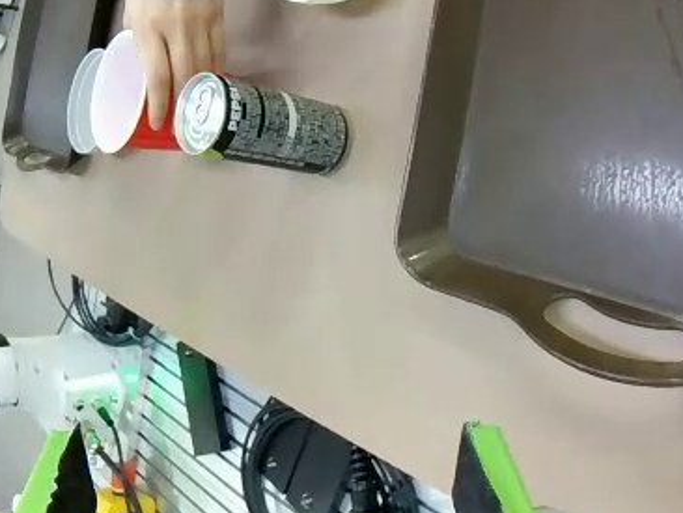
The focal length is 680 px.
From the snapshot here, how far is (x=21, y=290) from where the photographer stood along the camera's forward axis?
3.218m

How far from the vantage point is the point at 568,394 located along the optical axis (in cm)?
35.2

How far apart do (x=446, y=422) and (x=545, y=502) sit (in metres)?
0.081

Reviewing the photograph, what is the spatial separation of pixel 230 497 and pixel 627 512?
56.5 centimetres

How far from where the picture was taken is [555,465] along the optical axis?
35.4 cm

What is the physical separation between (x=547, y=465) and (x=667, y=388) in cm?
8.2

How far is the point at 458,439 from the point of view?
0.400 metres

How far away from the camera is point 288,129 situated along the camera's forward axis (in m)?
0.425

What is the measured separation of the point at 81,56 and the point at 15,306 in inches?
114.26

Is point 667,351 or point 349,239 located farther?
point 349,239

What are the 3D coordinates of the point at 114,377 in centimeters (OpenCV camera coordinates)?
(-32.6, 17.8, 93.3)

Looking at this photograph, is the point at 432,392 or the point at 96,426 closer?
the point at 432,392

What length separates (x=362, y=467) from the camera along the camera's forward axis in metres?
0.626

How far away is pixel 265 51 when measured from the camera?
539 mm

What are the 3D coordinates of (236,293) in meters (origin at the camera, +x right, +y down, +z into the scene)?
(-0.086, 0.031, 0.553)

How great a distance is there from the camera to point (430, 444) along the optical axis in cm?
41.4

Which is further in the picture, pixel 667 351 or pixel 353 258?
pixel 353 258

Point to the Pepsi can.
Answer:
(265,125)
